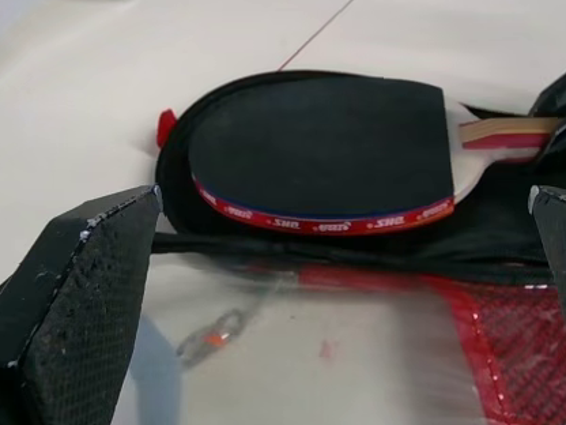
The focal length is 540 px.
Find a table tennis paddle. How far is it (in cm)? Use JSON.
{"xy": [334, 154], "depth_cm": 29.7}
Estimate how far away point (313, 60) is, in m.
0.403
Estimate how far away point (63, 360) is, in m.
0.063
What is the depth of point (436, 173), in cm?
27.9
